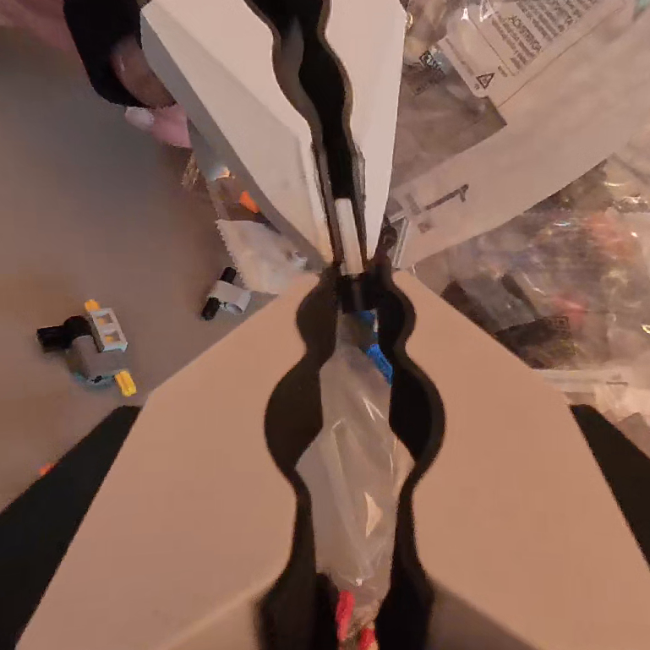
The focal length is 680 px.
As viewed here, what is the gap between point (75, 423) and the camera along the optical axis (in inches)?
9.17

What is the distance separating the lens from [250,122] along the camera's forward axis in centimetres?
14.2

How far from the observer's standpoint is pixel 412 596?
0.074 m

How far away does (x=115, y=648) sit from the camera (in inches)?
2.53

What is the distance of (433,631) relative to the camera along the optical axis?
0.070 m

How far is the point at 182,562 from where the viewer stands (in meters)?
0.072
